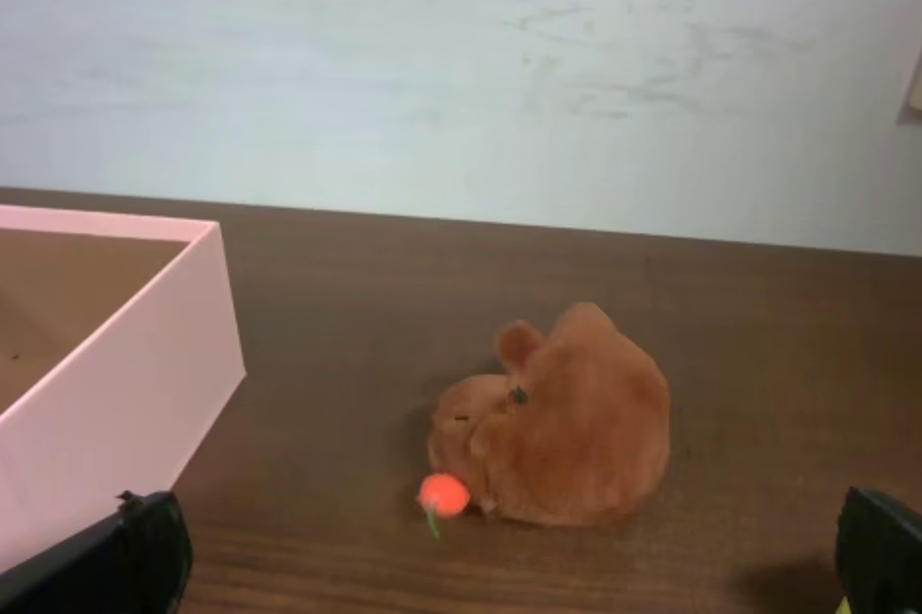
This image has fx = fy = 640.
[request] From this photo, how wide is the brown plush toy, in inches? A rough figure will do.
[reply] ~4 in.
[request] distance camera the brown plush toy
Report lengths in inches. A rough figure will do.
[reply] ~11 in.
